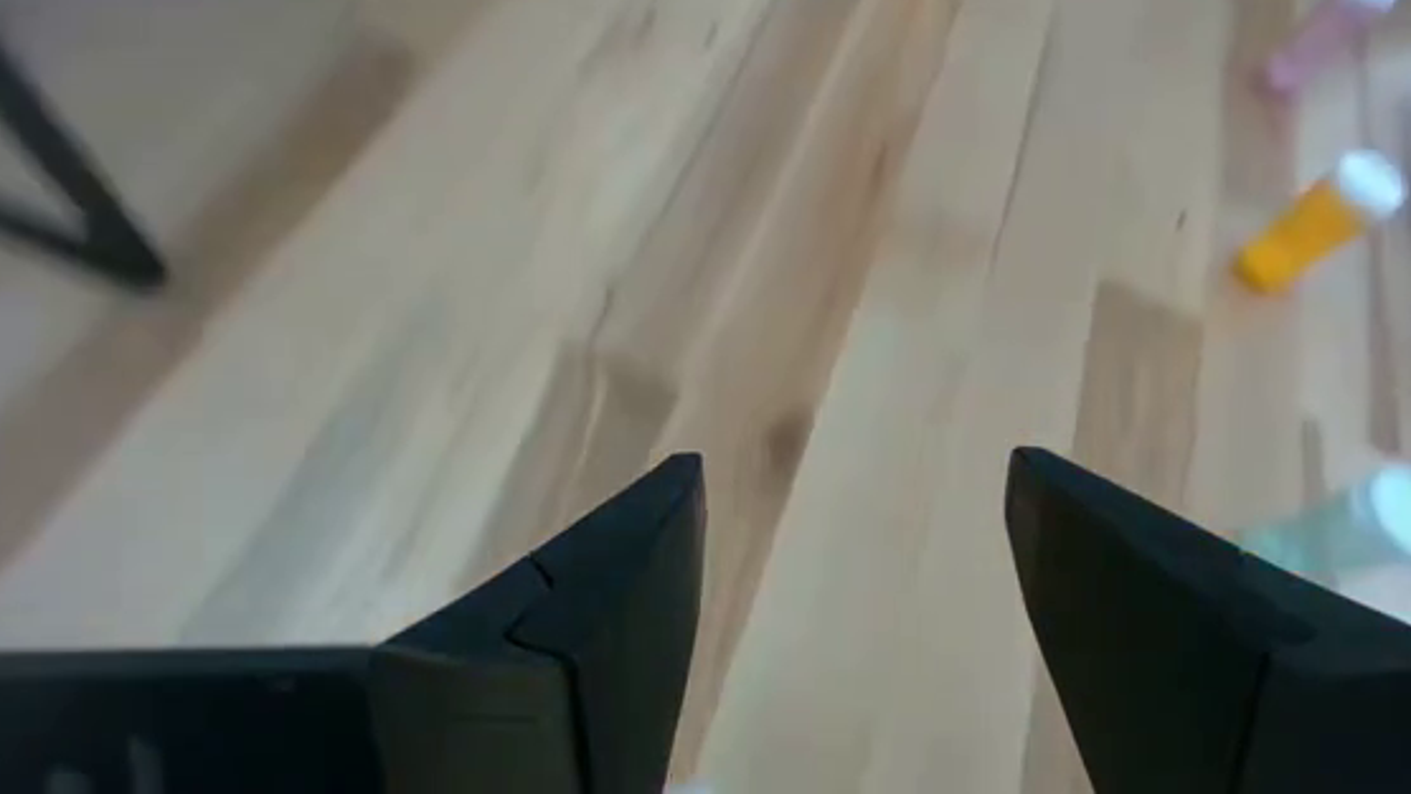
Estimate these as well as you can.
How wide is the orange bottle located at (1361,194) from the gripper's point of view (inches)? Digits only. 0.9
